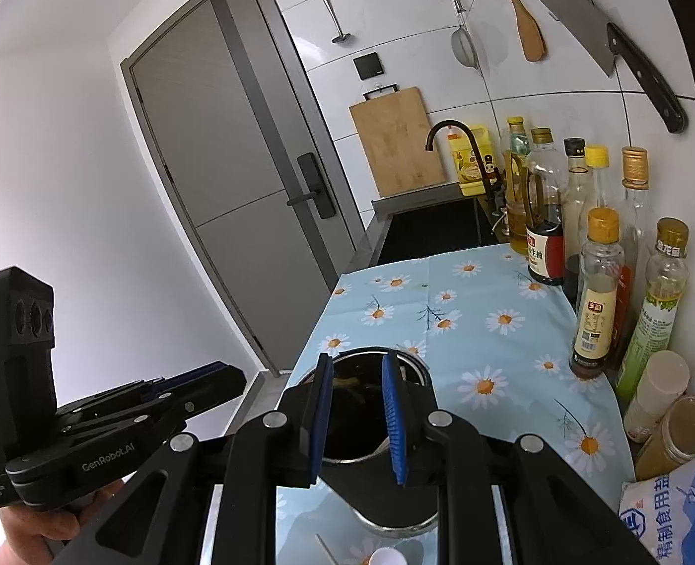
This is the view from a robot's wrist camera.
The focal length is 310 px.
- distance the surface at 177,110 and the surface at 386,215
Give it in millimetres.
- Approx. 1121 mm
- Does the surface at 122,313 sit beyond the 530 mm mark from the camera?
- Yep
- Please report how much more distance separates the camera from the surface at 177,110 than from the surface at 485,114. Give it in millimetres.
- Approx. 254 mm
